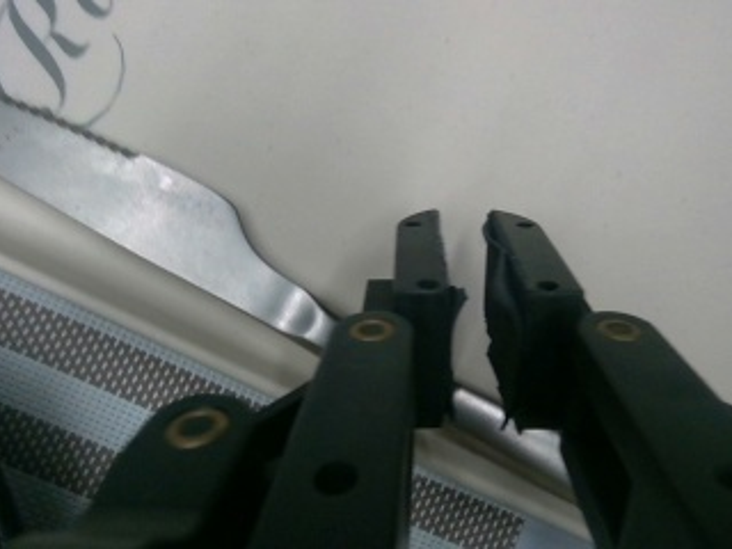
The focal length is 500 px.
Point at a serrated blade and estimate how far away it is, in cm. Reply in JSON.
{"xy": [115, 188], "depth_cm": 11.5}
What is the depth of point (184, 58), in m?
0.12
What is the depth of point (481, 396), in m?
0.12
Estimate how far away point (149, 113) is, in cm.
11.8
